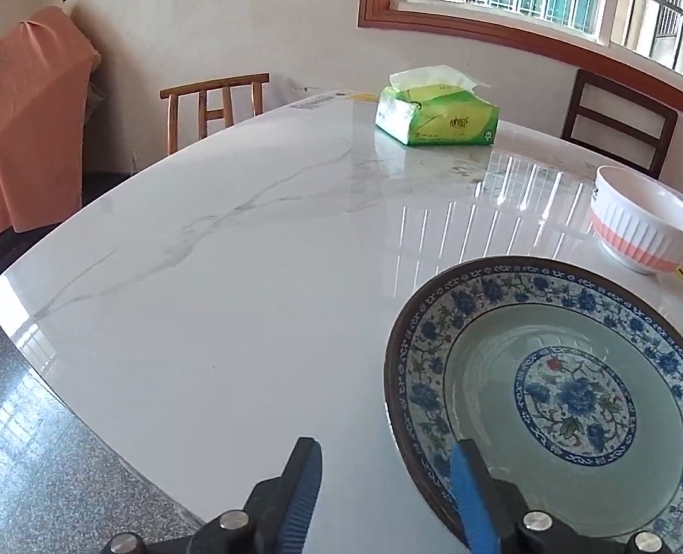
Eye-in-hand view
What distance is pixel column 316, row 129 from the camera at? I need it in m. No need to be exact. 0.50 m
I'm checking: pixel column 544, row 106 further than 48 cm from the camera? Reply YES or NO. YES
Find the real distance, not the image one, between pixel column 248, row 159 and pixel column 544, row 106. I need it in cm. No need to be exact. 100 cm
